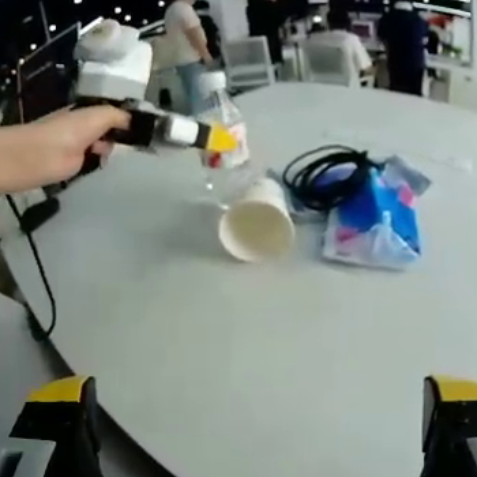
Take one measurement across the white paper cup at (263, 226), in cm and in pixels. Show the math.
Physical size ≈ 7.1 cm
Edges: (234, 201), (288, 248)
Size in pixels = √((288 − 234)² + (248 − 201)²) = 72 px
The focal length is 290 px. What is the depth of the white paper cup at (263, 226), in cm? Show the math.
Depth = focal length × physical size ÷ size in pixels = 290 × 7.1 ÷ 72 = 28.6 cm
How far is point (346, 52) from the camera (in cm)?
184.2
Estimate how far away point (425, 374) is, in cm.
18.2
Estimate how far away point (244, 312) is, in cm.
25.1
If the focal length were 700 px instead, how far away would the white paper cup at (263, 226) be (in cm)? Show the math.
Depth = focal length × physical size ÷ size in pixels = 700 × 7.1 ÷ 72 = 69.0 cm
